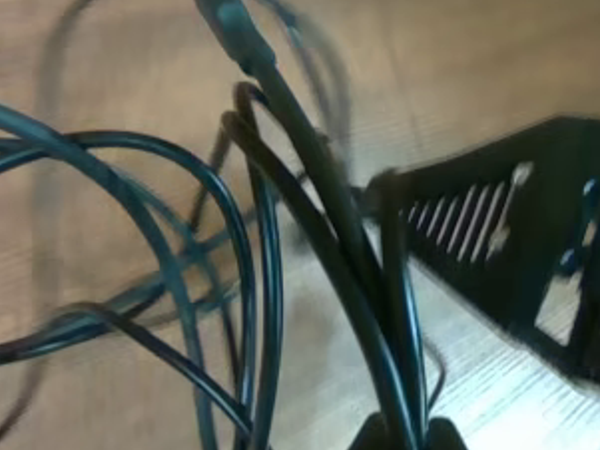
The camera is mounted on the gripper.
What's the range from the camera to the surface at x=567, y=70 in inches? -> 18.0 in
Estimate the camera's range to the surface at x=437, y=323. (Unit: inches) -> 14.9 in
12 in: is the surface at x=427, y=32 farther than that from the camera? -> yes
Next: depth of the surface at x=36, y=36 minus depth of the surface at x=487, y=291. (Unit: inches) -> 4.8 in
Depth to the surface at x=393, y=88, please. (Unit: inches) -> 15.0 in
